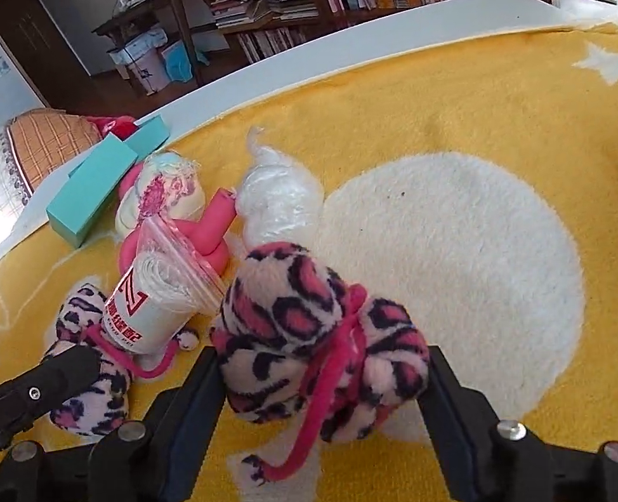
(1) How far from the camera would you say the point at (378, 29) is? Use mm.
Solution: Approximately 394 mm.
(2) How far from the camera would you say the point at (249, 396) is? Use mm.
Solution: Approximately 102 mm.
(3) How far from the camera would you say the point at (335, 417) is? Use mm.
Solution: Approximately 99 mm.
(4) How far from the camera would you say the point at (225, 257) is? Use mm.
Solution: Approximately 207 mm.
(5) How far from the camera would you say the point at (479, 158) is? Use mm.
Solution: Approximately 194 mm.
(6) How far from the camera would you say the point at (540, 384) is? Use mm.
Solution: Approximately 113 mm.
